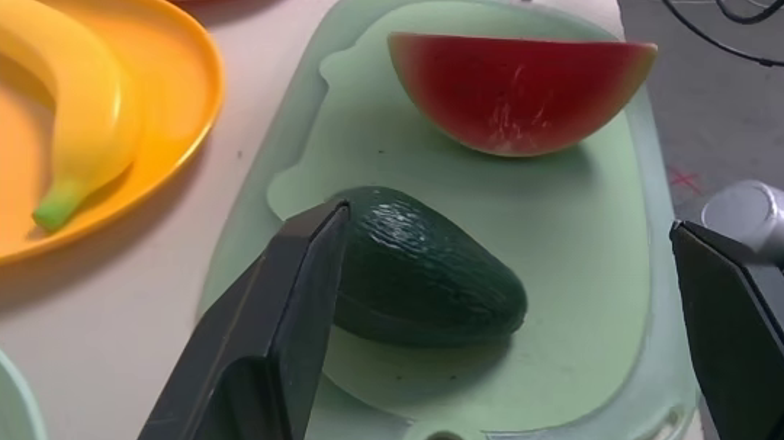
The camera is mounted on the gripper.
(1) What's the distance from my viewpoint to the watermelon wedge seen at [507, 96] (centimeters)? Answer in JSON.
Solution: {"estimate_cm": 27.6}
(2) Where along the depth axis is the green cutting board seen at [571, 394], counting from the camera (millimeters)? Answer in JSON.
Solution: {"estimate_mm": 226}
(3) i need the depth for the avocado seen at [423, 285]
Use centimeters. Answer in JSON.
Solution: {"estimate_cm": 19.4}
